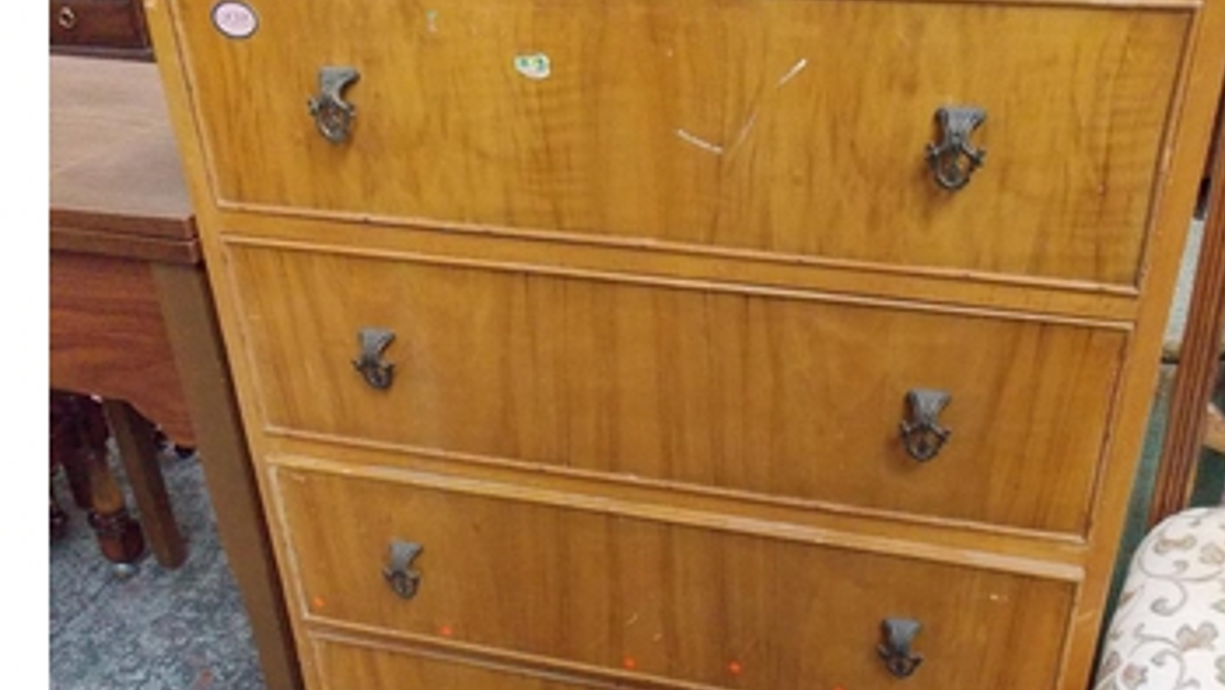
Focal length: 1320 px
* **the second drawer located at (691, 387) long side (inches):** 27.0
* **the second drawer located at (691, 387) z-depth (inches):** 41.5
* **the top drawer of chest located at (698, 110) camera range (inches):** 36.9
